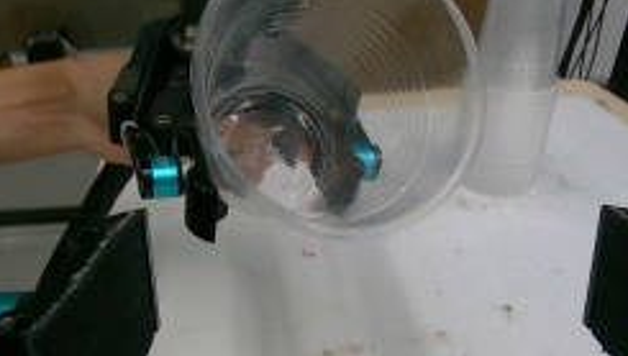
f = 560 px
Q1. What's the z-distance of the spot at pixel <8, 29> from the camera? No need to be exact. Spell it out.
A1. two hundred twenty-one centimetres

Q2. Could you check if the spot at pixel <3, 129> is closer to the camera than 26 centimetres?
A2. nope

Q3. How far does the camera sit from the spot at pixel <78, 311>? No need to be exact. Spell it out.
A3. seven centimetres

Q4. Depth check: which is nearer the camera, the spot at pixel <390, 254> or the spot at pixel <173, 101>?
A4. the spot at pixel <173, 101>

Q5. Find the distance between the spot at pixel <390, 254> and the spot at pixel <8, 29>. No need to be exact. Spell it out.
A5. two hundred thirty centimetres

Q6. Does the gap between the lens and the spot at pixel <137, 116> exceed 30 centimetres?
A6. nope

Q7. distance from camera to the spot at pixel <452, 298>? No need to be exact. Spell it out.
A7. thirty-five centimetres

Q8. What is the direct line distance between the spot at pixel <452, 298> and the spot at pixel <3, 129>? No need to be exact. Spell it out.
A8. thirty centimetres

